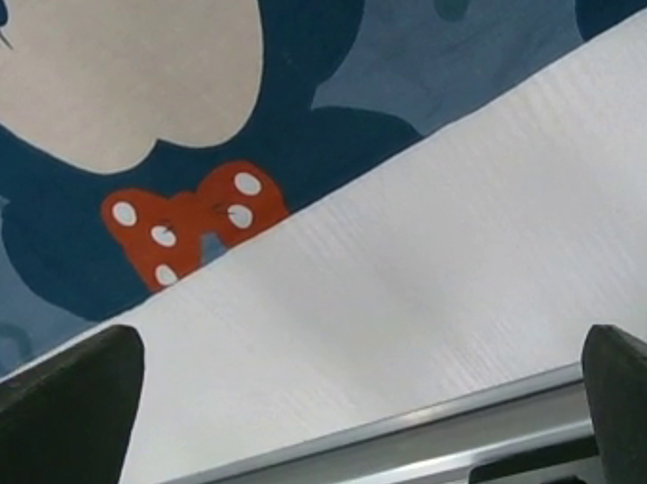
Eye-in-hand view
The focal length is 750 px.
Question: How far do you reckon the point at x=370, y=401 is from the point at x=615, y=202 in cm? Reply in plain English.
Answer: A string stretched from the point at x=370, y=401 to the point at x=615, y=202 would measure 14.2 cm.

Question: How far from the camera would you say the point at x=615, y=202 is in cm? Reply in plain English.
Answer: The point at x=615, y=202 has a depth from the camera of 23.0 cm.

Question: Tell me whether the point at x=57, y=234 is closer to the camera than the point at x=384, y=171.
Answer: Nope

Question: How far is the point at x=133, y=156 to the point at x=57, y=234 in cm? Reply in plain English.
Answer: The point at x=133, y=156 and the point at x=57, y=234 sit about 5.8 cm from each other.

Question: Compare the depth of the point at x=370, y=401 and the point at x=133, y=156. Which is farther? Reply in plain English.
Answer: In this photo, of the point at x=370, y=401 and the point at x=133, y=156, the more distant one is the point at x=370, y=401.

